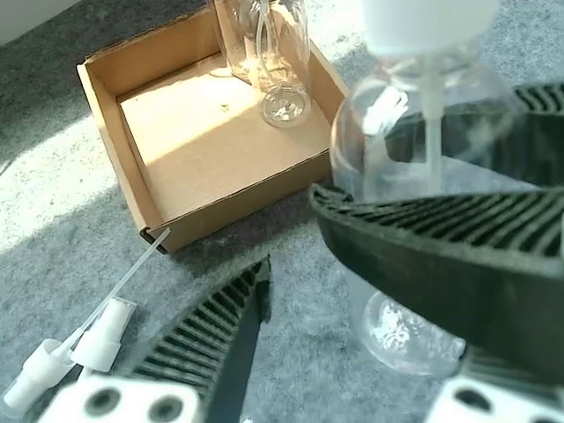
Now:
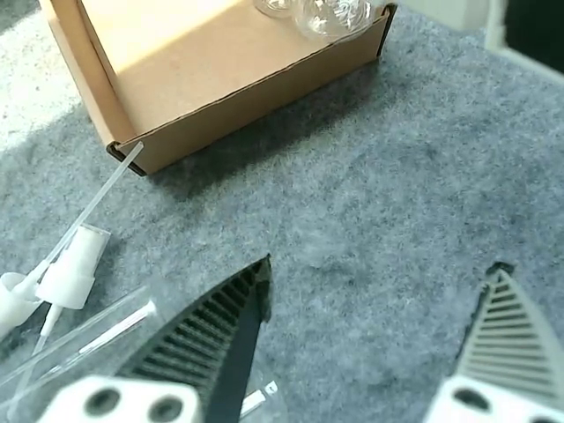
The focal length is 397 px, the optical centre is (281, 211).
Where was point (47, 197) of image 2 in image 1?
[83, 272]
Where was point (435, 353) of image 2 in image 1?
[416, 413]
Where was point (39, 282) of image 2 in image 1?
[72, 348]
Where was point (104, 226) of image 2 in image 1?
[131, 299]
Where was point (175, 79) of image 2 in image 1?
[197, 175]
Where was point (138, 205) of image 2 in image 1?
[162, 280]
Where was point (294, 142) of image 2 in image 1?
[294, 227]
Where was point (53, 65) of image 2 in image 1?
[95, 162]
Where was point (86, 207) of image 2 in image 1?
[118, 282]
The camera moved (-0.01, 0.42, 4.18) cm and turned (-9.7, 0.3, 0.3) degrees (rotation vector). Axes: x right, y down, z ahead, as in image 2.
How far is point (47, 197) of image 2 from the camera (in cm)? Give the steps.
Match in image 1: (83, 272)
Lens distortion: small
Corrected for the turn = (83, 272) rotated by (9.7, -0.3, -0.3) degrees = (83, 205)
Parallax in x = 83 - 47 = 36 px
Pixels from centre = 83 - 281 = -198 px
Depth = (focal length * move right - pixels from centre * move ahead) / parallax = (397 * (-0.01) - (-198) * 4.18) / 36 = (-3.97 - (-827.64)) / 36 = 823.67 / 36 = 22.9 cm
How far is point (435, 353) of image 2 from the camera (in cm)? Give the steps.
Match in image 1: (416, 413)
Lens distortion: small
Corrected for the turn = (416, 413) rotated by (9.7, -0.3, -0.3) degrees = (406, 334)
Parallax in x = 406 - 435 = -29 px
Pixels from centre = 406 - 281 = 125 px
Depth = (focal length * move right - pixels from centre * move ahead) / parallax = (397 * (-0.01) - 125 * 4.18) / (-29) = (-3.97 - 522.5) / (-29) = -526.47 / (-29) = 18.2 cm
